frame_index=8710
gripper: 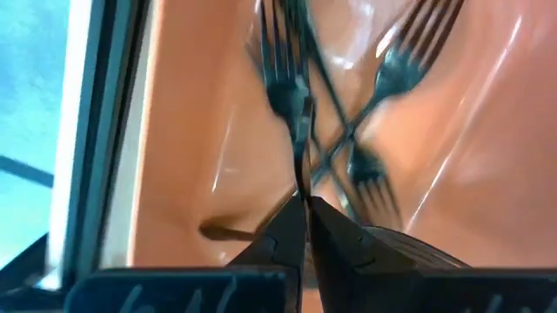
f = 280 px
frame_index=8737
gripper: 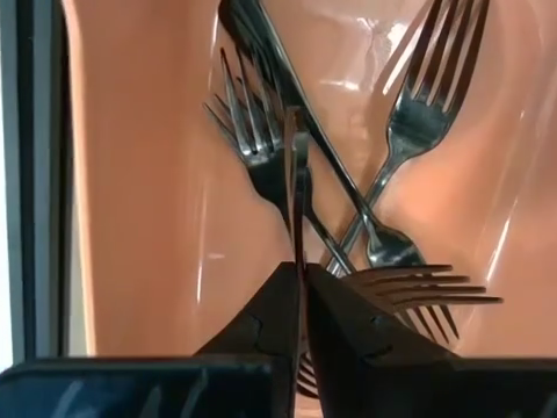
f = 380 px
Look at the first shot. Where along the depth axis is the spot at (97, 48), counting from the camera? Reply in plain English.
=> About 15.4 centimetres.
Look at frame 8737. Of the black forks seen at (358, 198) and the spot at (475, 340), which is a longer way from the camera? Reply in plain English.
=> The spot at (475, 340) is the more distant one.
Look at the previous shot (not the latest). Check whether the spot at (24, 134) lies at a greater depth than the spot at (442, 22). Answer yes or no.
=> Yes
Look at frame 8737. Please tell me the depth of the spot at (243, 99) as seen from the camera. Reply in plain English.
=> 15.6 centimetres, roughly.
